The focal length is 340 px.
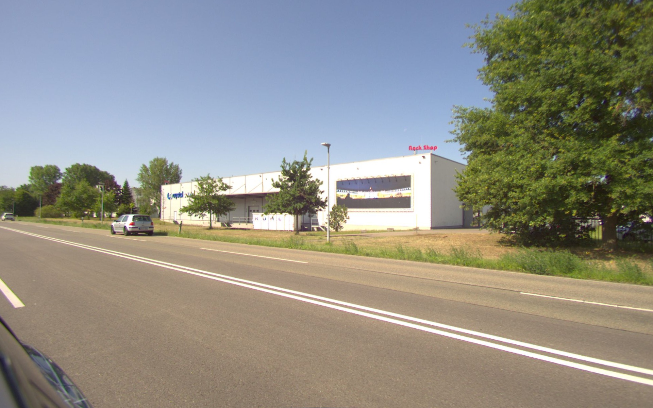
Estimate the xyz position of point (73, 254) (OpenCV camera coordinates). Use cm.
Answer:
(-846, 173, 1158)

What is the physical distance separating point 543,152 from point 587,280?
678 centimetres

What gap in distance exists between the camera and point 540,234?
18916mm

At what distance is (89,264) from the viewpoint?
9550mm

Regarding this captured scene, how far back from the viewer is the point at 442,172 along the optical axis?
4139cm

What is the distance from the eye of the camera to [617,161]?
1119 cm

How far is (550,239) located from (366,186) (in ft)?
87.8

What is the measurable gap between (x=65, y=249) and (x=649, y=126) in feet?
72.2

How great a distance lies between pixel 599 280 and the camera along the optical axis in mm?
8035

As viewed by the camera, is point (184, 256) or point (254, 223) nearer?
point (184, 256)

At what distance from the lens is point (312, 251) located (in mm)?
14493

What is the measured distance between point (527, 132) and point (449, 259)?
259 inches

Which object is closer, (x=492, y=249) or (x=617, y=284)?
(x=617, y=284)

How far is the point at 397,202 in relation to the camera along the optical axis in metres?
41.3

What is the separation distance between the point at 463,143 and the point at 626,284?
1104 cm

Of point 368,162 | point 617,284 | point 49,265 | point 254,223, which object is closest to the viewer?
point 617,284

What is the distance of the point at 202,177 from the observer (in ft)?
128

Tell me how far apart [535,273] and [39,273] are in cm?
1246

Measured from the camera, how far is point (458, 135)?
735 inches

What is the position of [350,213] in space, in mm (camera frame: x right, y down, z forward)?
(3919, 1325, 45947)

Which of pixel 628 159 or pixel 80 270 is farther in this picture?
pixel 628 159

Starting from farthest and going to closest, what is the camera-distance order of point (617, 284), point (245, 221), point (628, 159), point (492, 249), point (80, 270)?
point (245, 221) > point (492, 249) > point (628, 159) > point (80, 270) > point (617, 284)

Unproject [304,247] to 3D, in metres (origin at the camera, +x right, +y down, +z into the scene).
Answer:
(-0.78, 1.93, 15.28)
